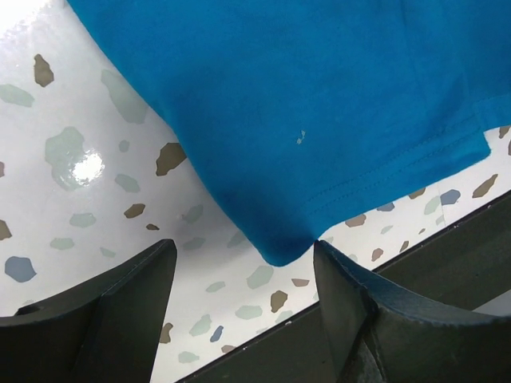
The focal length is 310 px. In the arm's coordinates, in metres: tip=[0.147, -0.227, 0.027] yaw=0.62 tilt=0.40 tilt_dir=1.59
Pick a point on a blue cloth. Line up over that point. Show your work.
Blue cloth: pixel (313, 112)
Going straight down, the gripper lands at: (240, 236)
Gap right in the picture ≈ 0.034 m
Gap up in the picture ≈ 0.059 m
Picture right, in the arm's axes = (cos(yaw), sin(yaw)) = (cos(0.62), sin(0.62)) = (0.814, 0.581)
Picture up, in the arm's axes = (-sin(yaw), cos(yaw)) = (-0.581, 0.814)
Move = gap right × picture right + gap up × picture up = 0.034 × (0.814, 0.581) + 0.059 × (-0.581, 0.814) = (-0.007, 0.068) m
Goal = tip + move = (0.147, -0.227) + (-0.007, 0.068) = (0.140, -0.159) m
Length of the move = √((-0.007)² + 0.068²) = 0.068 m
Already lined up (within 0.02 m)? 0.068 ≥ 0.02, so no
